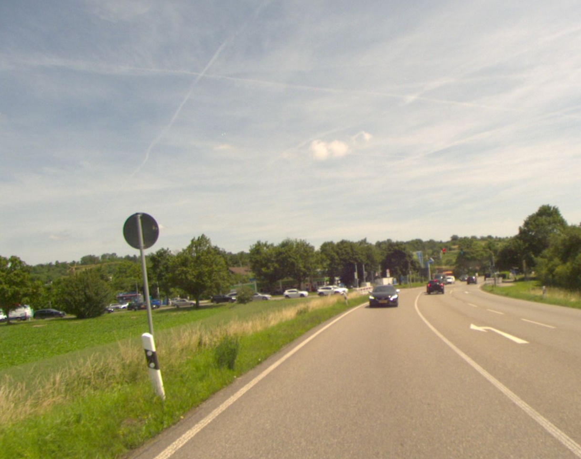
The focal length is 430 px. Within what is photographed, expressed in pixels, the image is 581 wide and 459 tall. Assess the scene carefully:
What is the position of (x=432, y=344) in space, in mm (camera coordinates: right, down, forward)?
(3757, 2987, 10681)

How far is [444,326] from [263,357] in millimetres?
7913

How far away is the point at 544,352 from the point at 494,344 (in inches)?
64.8

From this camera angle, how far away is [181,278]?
228 ft

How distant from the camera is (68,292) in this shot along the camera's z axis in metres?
66.3

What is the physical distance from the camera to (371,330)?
14360mm

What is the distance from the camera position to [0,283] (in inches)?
2431

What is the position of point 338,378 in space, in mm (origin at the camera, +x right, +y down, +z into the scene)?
(865, 2614, 7367)

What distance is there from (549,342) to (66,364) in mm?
18960

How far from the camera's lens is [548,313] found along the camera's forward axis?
17.6 m

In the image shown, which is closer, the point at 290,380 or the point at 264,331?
the point at 290,380

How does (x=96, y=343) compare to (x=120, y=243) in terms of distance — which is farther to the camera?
(x=96, y=343)

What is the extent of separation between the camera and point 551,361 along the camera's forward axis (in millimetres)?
7602

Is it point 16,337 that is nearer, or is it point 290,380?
point 290,380

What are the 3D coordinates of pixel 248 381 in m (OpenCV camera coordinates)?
(-0.70, 2.67, 7.55)

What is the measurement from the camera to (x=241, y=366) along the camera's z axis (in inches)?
328

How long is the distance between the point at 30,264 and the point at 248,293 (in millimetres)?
28761

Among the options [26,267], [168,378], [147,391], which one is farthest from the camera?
[26,267]

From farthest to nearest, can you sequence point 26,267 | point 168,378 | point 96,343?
1. point 26,267
2. point 96,343
3. point 168,378

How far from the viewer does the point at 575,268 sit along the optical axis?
143 feet

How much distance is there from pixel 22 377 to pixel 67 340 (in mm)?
18243

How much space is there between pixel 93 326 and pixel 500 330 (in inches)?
1810

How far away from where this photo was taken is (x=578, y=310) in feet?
60.3
